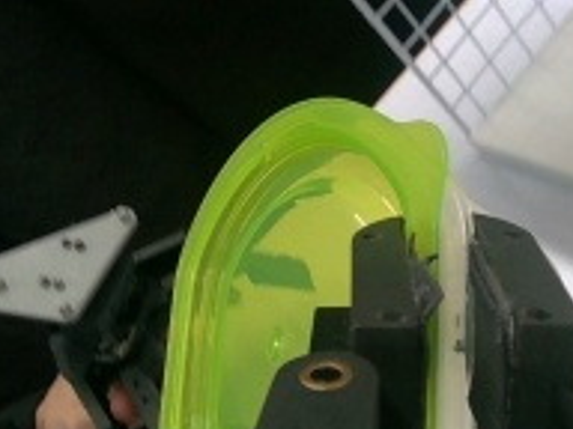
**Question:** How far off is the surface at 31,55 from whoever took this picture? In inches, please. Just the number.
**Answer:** 44.9

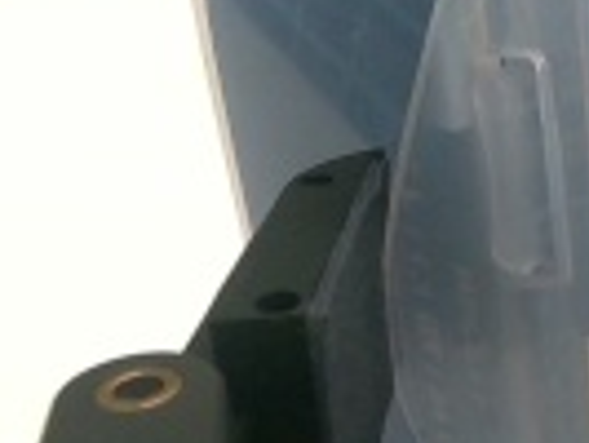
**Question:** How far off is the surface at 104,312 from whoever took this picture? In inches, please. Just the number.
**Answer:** 17.8

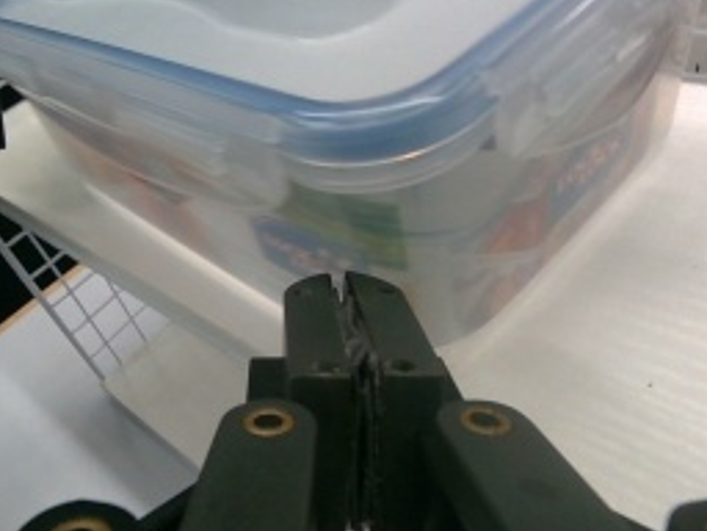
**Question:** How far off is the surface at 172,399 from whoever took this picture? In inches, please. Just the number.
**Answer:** 14.9

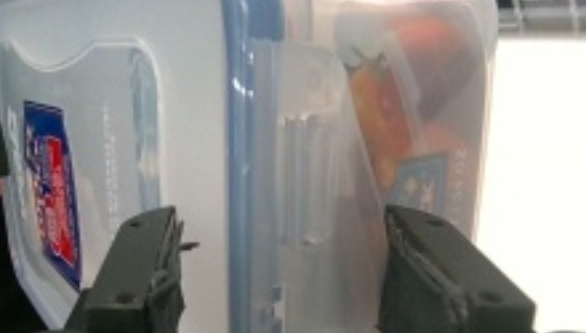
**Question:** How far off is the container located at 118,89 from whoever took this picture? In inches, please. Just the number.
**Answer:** 6.0

